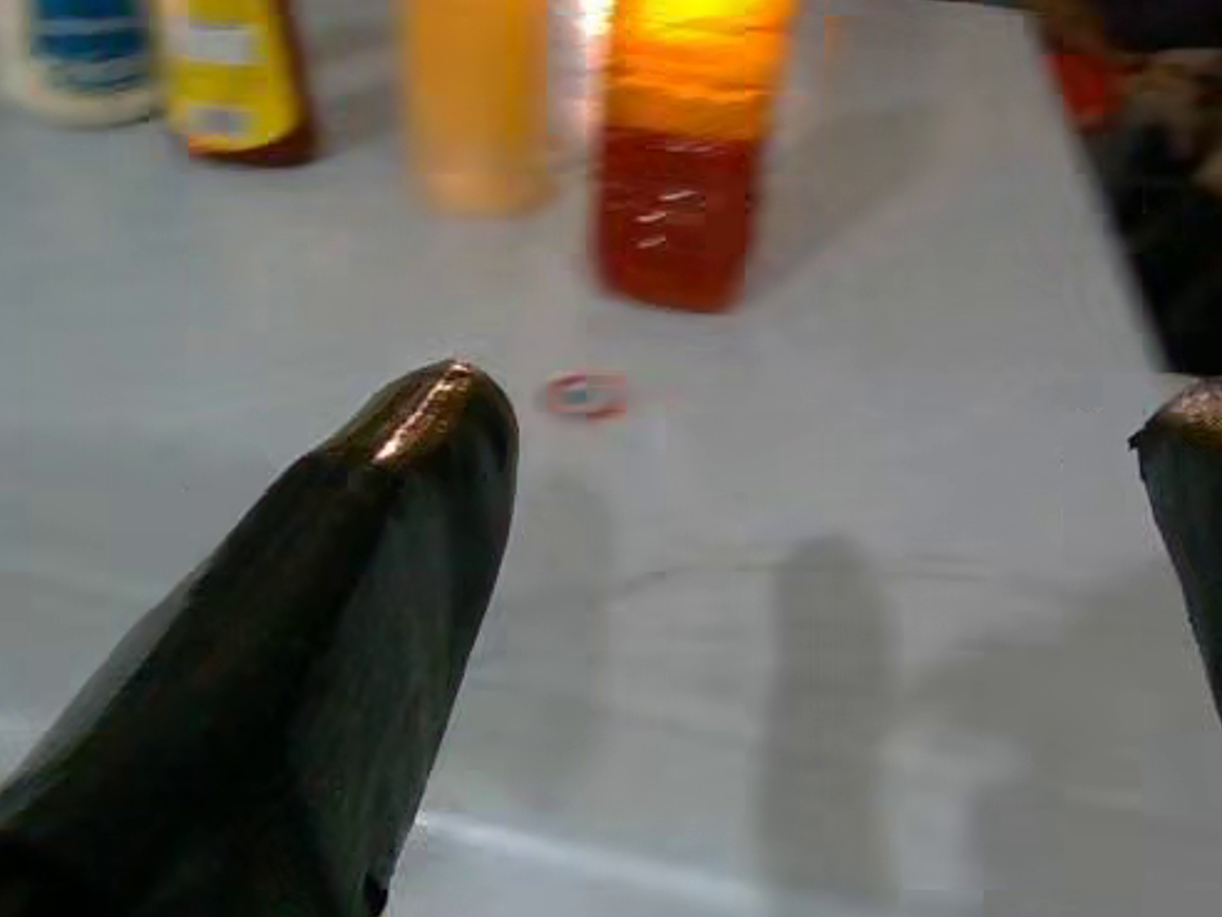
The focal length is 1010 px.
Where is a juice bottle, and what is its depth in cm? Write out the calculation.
Location: (699, 26)
Endpoints: (607, 33), (785, 48)
Size in the image = √((785 - 607)² + (48 - 33)²) = 179 px
Actual size ≈ 5.1 cm
Distance = focal length × actual size / size in the image = 1010 × 5.1 / 179 = 28.8 cm
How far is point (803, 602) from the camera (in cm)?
21.9
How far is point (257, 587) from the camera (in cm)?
6.3
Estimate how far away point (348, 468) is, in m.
0.07
